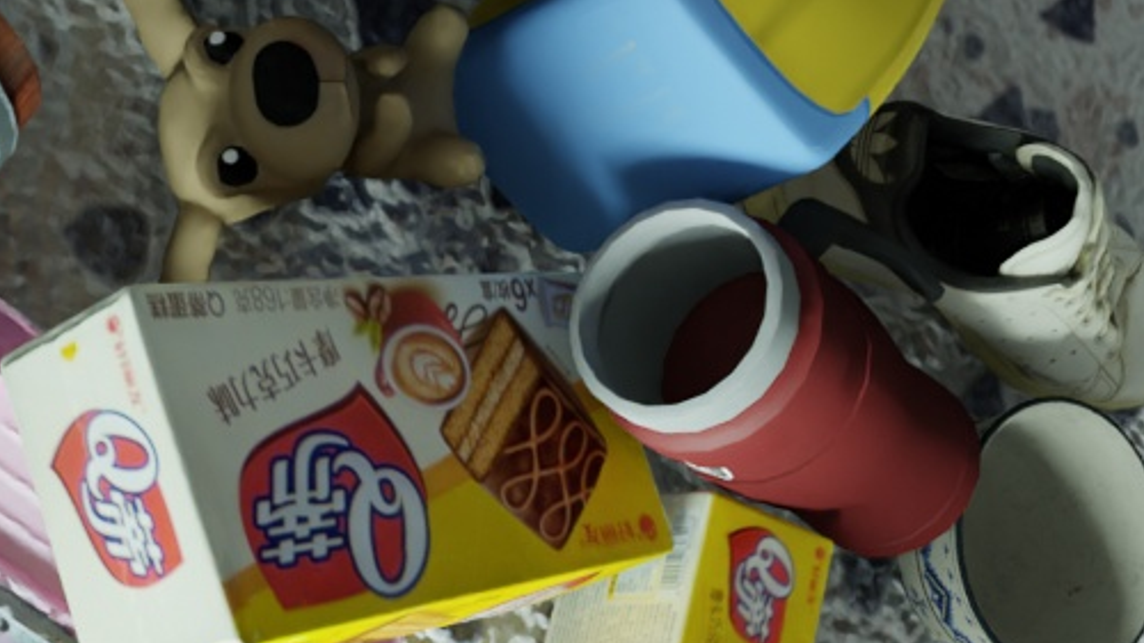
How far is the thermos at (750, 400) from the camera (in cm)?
75.6
